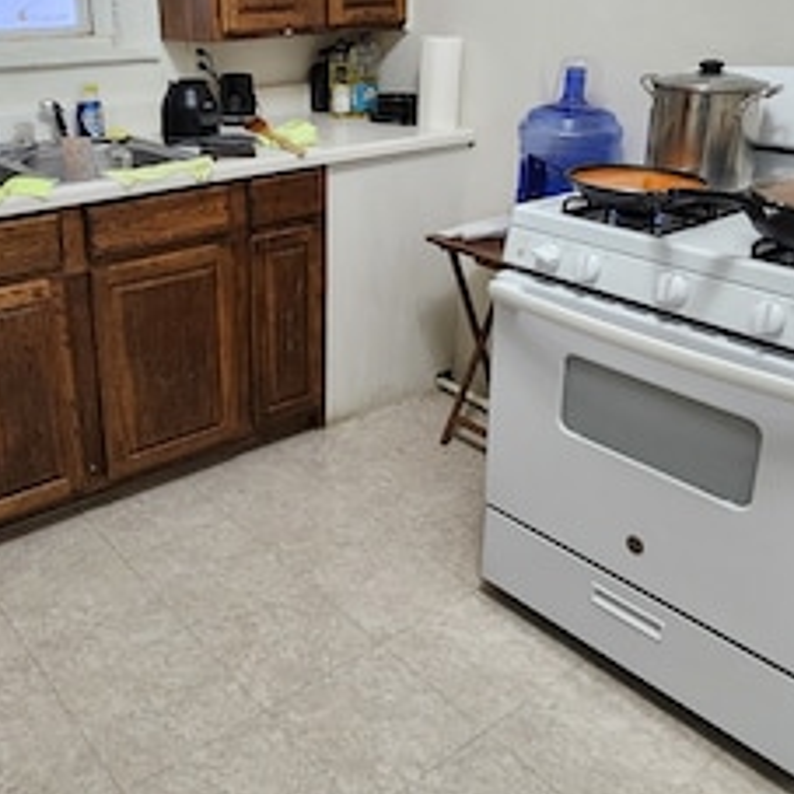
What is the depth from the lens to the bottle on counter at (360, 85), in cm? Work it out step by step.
Edges: (365, 41), (361, 118)
Real span parallel to the image plane ≈ 28.1 cm
Span in the image = sqrt((365 - 361)^2 + (118 - 41)^2) = 77 px
Focal length ≈ 930 px
Depth = focal length * real span / span in the image = 930 * 28.1 / 77 = 339.4 cm
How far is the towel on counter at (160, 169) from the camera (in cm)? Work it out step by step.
Edges: (104, 179), (214, 162)
Real span parallel to the image plane ≈ 29.4 cm
Span in the image = sqrt((214 - 104)^2 + (179 - 162)^2) = 111 px
Depth = focal length * real span / span in the image = 930 * 29.4 / 111 = 246.3 cm
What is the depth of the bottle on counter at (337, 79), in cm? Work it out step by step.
Edges: (339, 42), (338, 115)
Real span parallel to the image plane ≈ 26.6 cm
Span in the image = sqrt((339 - 338)^2 + (115 - 42)^2) = 73 px
Depth = focal length * real span / span in the image = 930 * 26.6 / 73 = 338.9 cm
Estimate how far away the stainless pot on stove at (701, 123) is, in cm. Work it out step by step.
Edges: (643, 86), (778, 87)
Real span parallel to the image plane ≈ 30.7 cm
Span in the image = sqrt((778 - 643)^2 + (87 - 86)^2) = 135 px
Depth = focal length * real span / span in the image = 930 * 30.7 / 135 = 211.5 cm
